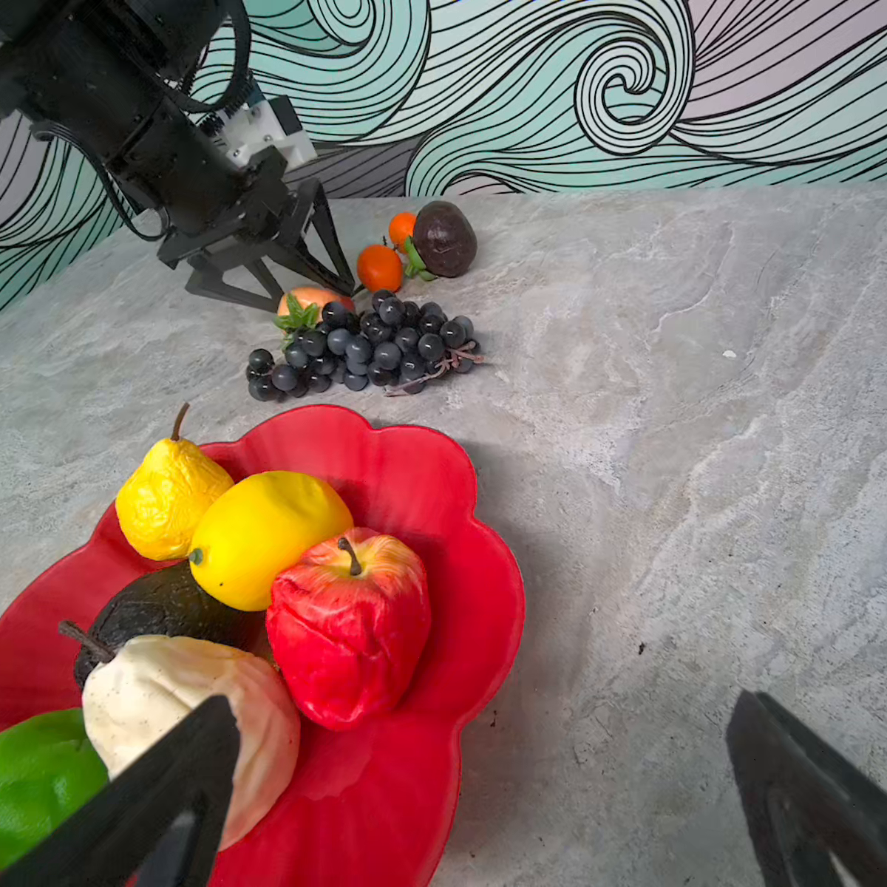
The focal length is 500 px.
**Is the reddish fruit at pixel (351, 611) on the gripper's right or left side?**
Going by the photo, left.

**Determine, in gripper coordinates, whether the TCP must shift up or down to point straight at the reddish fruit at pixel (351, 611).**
Shift down.

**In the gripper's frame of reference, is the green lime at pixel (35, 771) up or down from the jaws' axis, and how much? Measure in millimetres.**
The gripper's vertical error to the green lime at pixel (35, 771), expressed in its own frame, is 93 mm down.

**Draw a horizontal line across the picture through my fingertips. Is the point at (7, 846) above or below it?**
In the picture, the point at (7, 846) is below the fingertips.

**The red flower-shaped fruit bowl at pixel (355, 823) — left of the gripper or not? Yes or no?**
Yes.

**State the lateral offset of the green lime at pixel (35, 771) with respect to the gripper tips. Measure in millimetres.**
Looks like 158 mm left.

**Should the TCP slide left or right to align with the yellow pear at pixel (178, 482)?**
From what I can see, left.

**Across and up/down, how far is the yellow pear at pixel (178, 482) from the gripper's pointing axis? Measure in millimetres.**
The gripper should go 152 mm left and 46 mm down.

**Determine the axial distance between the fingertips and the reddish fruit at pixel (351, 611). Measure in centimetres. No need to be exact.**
Approx. 8 cm.

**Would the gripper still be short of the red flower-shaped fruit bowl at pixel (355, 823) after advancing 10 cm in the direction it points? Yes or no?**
No.

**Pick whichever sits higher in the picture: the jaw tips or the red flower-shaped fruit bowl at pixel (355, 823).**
In the picture, the jaw tips appear higher than the red flower-shaped fruit bowl at pixel (355, 823).

